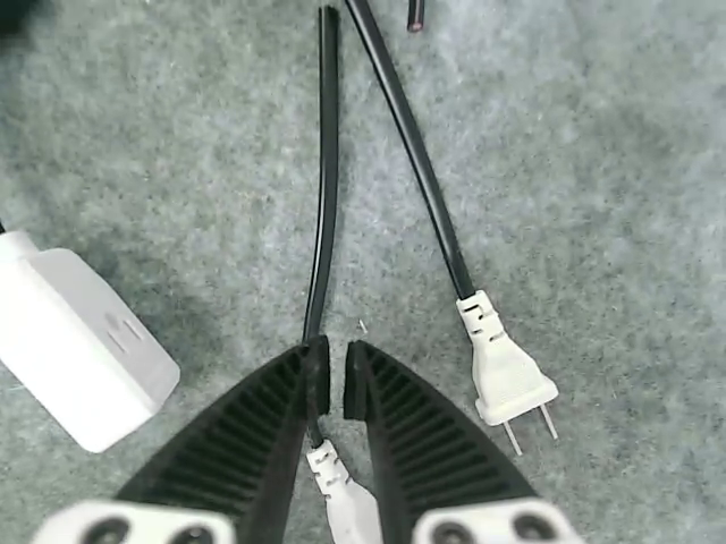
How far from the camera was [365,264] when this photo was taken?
0.515 feet

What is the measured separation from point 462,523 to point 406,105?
0.364ft

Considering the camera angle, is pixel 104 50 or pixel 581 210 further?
pixel 581 210

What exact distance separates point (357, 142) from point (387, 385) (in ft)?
0.24

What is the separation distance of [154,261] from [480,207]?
98 millimetres

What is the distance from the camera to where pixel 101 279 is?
5.82 inches

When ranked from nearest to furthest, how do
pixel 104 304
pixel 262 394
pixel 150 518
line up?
pixel 150 518, pixel 262 394, pixel 104 304

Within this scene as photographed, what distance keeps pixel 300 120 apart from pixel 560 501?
155 millimetres

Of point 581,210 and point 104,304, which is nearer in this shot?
point 104,304

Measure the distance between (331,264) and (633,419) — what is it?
11.7 cm

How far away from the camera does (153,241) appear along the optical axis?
149 millimetres

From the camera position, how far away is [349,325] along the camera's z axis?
16.0cm

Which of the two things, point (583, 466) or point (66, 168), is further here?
point (583, 466)

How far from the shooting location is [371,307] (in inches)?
6.28

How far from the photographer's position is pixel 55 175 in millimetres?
145

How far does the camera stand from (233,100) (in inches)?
5.69

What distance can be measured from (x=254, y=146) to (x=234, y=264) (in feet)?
0.11

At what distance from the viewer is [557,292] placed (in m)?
0.17

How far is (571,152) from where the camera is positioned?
15.8cm

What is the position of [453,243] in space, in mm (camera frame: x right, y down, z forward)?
(29, -7, 156)

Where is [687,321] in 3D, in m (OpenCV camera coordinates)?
(0.110, 0.018, 0.173)

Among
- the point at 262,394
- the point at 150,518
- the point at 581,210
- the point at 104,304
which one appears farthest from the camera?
the point at 581,210

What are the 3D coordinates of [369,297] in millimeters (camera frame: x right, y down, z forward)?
(3, 9, 159)
